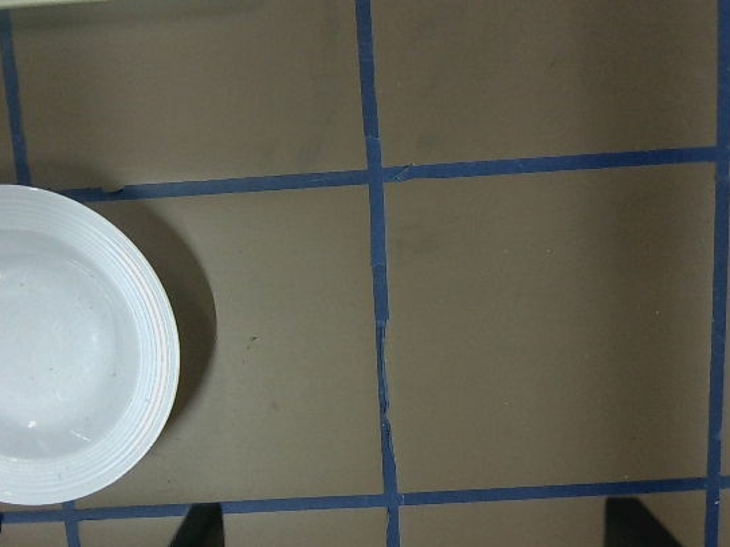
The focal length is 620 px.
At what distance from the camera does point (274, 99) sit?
1.412ft

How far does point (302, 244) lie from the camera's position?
44.2 cm

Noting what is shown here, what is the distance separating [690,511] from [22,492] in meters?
0.488

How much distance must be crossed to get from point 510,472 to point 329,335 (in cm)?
16.9

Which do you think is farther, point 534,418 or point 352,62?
point 534,418

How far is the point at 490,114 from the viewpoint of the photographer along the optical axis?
0.429 meters

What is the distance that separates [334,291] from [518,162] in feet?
0.513

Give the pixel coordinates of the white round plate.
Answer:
(39, 343)

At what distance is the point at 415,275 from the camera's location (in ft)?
1.456

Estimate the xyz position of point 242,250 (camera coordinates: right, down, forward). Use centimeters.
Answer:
(-8.7, -1.7, 44.3)

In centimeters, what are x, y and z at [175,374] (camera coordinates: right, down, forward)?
(-12.9, 6.9, 42.1)

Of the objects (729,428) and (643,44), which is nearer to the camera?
(643,44)

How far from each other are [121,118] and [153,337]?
0.501 ft

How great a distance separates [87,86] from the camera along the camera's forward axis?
43.1cm

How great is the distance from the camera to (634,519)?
13.2 cm

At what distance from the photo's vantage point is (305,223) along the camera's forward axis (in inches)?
17.34

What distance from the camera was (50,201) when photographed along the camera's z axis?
0.406 m
